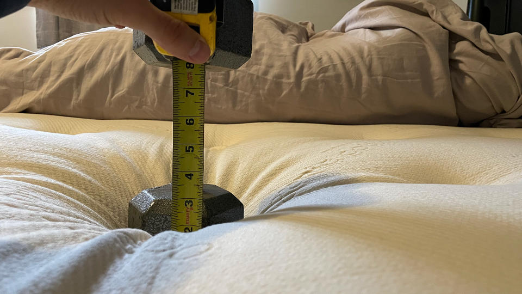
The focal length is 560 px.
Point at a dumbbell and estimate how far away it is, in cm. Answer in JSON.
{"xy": [160, 208], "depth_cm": 53.5}
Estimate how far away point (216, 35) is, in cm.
54.4
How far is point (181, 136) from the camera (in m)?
0.552
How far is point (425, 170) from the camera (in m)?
0.595
